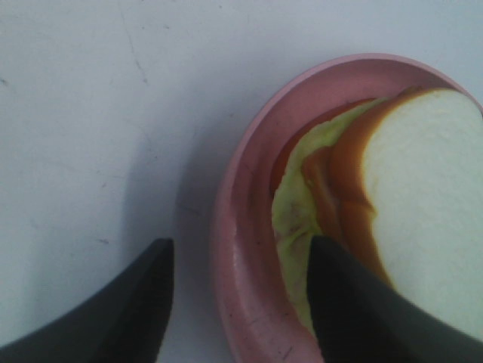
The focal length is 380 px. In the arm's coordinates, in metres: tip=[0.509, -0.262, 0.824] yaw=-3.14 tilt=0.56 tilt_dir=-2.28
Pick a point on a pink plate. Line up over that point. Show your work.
Pink plate: pixel (264, 330)
Where the gripper would land: (182, 236)
Gap right in the picture ≈ 0.041 m
Gap up in the picture ≈ -0.048 m
Picture right, in the arm's axes = (cos(yaw), sin(yaw)) = (cos(-3.14), sin(-3.14)) = (-1.000, -0.002)
Picture up, in the arm's axes = (-sin(yaw), cos(yaw)) = (0.002, -1.000)
Move = gap right × picture right + gap up × picture up = 0.041 × (-1.000, -0.002) + (-0.048) × (0.002, -1.000) = (-0.041, 0.048) m
Goal = tip + move = (0.509, -0.262) + (-0.041, 0.048) = (0.468, -0.214) m
Length of the move = √((-0.041)² + 0.048²) = 0.063 m
Already lined up (within 0.02 m)? 0.063 ≥ 0.02, so no
